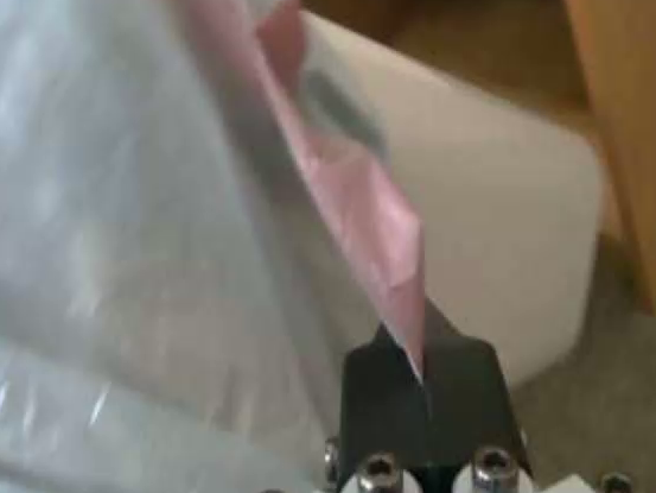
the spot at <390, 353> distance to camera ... 0.12 m
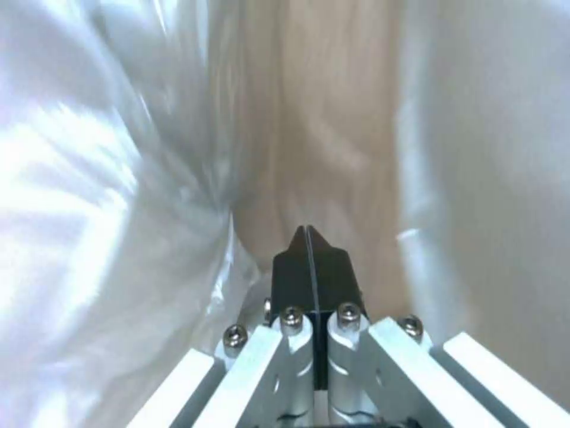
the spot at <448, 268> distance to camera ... 0.25 m
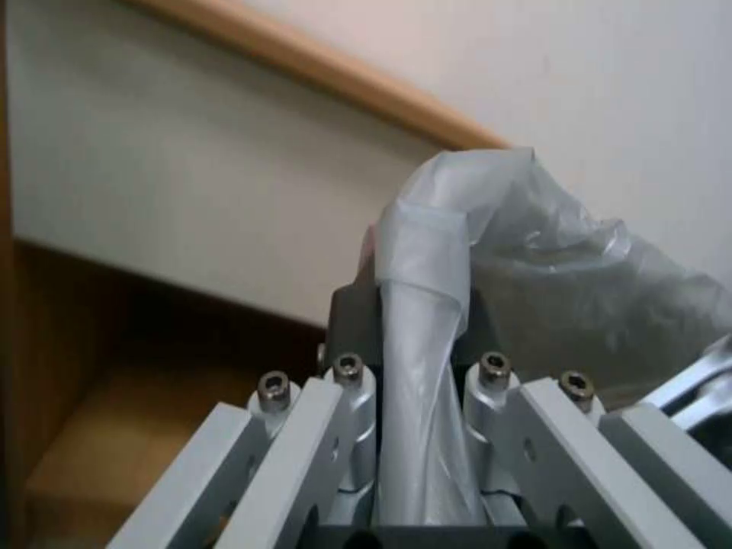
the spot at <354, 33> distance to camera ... 0.53 m
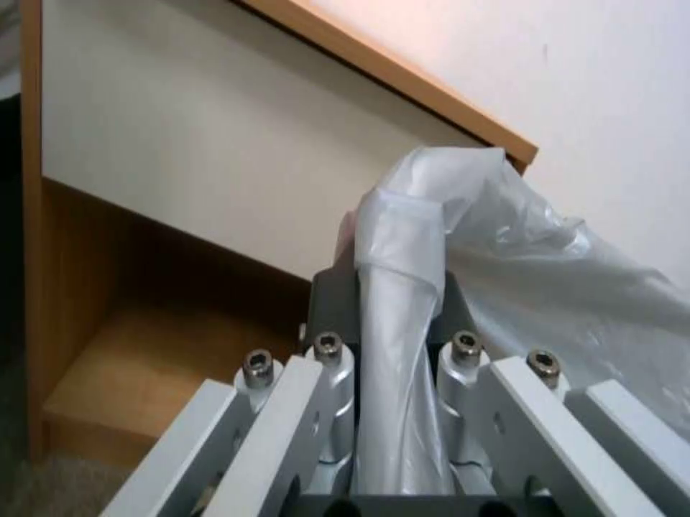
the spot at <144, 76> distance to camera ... 0.24 m
